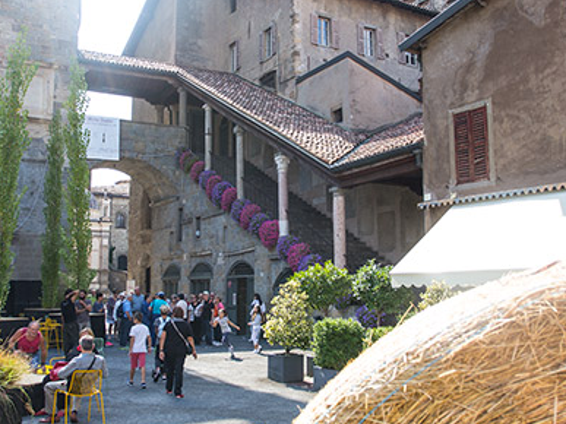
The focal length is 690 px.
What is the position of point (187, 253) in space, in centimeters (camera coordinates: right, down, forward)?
(-324, 141, 2325)

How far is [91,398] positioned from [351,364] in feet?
24.3

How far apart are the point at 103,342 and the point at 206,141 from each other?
917 cm

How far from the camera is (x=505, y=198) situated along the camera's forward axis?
11.1 metres

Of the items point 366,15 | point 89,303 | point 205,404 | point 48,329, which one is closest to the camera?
point 205,404

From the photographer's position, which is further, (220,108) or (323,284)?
(220,108)

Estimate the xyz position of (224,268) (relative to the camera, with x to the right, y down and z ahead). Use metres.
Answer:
(-1.81, 1.73, 21.02)

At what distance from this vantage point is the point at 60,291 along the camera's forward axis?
1887cm

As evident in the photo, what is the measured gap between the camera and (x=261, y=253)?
1901cm

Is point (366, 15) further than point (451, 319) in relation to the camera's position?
Yes

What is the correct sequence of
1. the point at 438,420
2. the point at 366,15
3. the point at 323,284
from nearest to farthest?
the point at 438,420
the point at 323,284
the point at 366,15

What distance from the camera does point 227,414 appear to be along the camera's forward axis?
8.41m

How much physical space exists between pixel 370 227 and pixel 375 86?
5.20 m

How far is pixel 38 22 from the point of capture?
66.7 feet

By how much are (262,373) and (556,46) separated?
7274 mm

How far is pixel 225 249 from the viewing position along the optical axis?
68.6ft

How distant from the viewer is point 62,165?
1963 cm

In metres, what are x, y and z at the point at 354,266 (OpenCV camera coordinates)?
(1.77, 1.36, 17.03)

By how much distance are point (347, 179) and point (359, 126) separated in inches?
221

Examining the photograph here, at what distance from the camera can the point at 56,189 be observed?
62.8 ft

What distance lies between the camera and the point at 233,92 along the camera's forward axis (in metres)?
23.0

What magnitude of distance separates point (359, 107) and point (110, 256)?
30395 millimetres

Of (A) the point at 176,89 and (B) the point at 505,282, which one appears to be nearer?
(B) the point at 505,282
